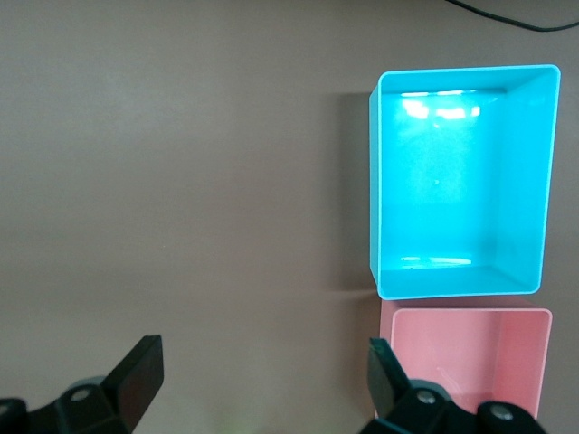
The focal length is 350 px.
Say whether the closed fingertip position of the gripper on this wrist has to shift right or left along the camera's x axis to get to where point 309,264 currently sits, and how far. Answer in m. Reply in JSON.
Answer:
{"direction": "right", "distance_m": 0.042}

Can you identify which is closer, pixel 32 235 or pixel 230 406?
pixel 32 235

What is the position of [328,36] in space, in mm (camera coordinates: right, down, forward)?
(57, -280, 536)

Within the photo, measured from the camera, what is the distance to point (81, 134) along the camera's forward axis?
56.5cm

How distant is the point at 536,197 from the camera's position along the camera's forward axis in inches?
19.64

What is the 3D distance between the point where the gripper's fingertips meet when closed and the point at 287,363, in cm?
52.0

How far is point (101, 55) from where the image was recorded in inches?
21.36

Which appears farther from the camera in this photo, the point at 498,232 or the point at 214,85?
the point at 498,232

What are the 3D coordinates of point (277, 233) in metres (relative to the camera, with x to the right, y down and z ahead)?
(-0.024, 0.026, 0.595)

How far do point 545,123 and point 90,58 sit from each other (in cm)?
67.7

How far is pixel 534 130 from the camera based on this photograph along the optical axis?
49.5 centimetres

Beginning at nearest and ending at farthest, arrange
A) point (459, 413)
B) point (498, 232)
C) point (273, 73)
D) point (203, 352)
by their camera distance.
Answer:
1. point (459, 413)
2. point (273, 73)
3. point (498, 232)
4. point (203, 352)

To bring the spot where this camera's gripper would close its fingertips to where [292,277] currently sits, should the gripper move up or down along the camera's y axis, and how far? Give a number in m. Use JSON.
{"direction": "down", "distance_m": 0.042}

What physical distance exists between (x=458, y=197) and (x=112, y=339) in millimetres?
659

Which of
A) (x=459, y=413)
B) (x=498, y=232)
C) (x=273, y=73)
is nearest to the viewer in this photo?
(x=459, y=413)

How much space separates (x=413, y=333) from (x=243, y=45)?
0.565 metres

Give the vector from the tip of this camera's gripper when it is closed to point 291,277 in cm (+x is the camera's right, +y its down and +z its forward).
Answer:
(1.1, 4.2, 44.6)

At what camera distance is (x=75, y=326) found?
2.063ft

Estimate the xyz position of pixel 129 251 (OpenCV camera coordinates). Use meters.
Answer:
(-0.279, 0.058, 0.602)

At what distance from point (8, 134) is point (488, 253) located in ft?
2.714

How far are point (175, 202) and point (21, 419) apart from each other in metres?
0.508

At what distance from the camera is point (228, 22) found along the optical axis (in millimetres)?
533

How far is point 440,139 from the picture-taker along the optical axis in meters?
0.566

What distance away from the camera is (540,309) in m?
0.518

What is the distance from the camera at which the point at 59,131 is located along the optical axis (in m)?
0.564

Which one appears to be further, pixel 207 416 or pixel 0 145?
pixel 207 416

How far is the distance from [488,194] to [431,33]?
0.276 metres
